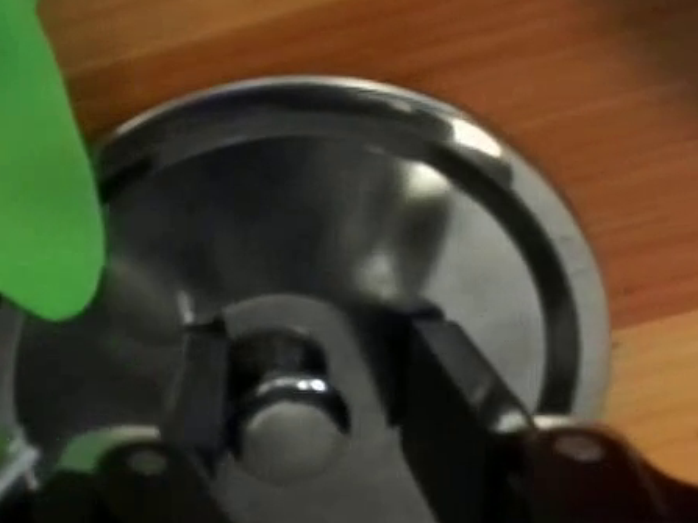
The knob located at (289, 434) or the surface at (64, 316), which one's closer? knob located at (289, 434)
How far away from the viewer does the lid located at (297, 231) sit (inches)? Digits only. 6.4
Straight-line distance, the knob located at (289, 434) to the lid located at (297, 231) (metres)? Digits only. 0.040
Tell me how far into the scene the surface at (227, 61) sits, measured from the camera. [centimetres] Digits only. 16.0
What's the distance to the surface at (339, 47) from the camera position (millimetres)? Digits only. 162
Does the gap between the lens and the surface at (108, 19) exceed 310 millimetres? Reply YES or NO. NO
